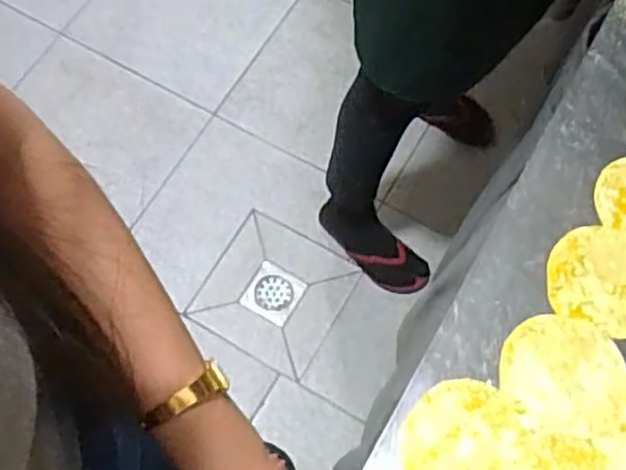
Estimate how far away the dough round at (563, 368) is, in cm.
50.1
